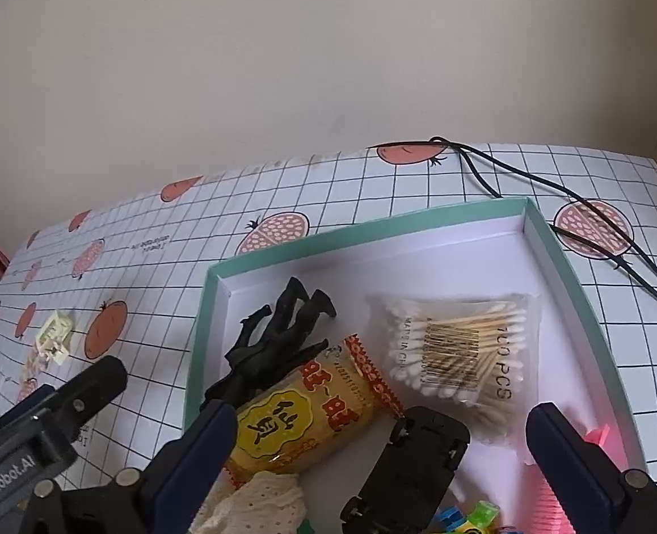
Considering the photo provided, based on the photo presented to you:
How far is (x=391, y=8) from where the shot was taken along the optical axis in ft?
0.812

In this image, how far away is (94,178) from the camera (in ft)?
1.581

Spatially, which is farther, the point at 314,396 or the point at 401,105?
the point at 401,105

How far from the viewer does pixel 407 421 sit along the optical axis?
14.2 cm

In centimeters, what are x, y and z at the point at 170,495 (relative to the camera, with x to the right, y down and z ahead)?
(-3.9, 5.1, 6.3)

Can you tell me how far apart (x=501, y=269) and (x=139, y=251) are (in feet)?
1.187

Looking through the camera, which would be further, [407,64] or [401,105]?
[401,105]

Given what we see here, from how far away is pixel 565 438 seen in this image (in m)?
0.067

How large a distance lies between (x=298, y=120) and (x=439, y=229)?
219 millimetres

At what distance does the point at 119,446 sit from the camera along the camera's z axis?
0.695 ft

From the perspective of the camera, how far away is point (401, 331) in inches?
6.46

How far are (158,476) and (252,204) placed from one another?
0.293 m

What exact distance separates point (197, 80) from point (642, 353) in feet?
1.540

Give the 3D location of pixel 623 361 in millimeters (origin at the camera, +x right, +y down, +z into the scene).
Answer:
(166, 51, 141)

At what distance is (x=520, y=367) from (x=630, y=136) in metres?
0.317

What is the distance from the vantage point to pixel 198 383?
0.649 ft

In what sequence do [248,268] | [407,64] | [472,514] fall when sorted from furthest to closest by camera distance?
[407,64]
[248,268]
[472,514]

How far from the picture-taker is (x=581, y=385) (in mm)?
142

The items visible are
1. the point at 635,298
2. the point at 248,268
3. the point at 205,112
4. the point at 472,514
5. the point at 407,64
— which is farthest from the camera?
the point at 205,112

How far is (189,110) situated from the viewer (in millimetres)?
370

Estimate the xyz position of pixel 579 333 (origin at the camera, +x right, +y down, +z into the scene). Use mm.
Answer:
(134, 34, 151)

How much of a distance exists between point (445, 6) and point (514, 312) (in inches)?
10.40
